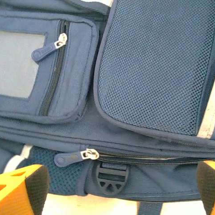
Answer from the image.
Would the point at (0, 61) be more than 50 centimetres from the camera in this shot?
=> No.
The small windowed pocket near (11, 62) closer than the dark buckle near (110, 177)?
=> No.
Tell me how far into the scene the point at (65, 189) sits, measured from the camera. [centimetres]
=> 16.2 centimetres.
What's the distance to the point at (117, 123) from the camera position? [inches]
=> 5.7 inches.
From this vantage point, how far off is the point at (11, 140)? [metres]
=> 0.193 metres.
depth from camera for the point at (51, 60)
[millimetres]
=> 192 millimetres.
